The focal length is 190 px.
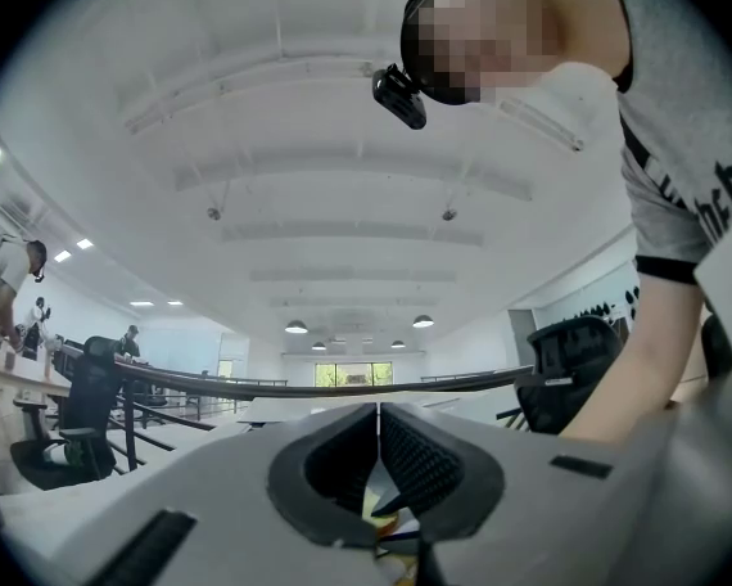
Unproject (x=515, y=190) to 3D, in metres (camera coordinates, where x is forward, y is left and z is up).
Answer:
(2.598, -2.518, 1.784)

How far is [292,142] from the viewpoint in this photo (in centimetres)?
213.9

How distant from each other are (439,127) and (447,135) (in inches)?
6.11

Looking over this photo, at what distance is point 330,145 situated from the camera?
2239 mm

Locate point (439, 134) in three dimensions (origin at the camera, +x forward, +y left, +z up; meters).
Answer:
(2.028, -0.925, 2.065)

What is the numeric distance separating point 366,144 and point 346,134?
0.982 ft

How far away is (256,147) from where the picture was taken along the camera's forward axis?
212.5 cm

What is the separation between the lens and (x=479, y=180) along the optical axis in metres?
2.573

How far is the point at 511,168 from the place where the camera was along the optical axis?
2268mm

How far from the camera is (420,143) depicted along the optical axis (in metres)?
2.176

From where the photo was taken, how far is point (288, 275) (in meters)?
4.492

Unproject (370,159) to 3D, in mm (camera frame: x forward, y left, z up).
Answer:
(2442, -50, 1868)

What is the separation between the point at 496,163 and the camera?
7.415ft

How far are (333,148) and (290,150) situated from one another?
58.3 centimetres

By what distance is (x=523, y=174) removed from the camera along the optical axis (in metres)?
2.285
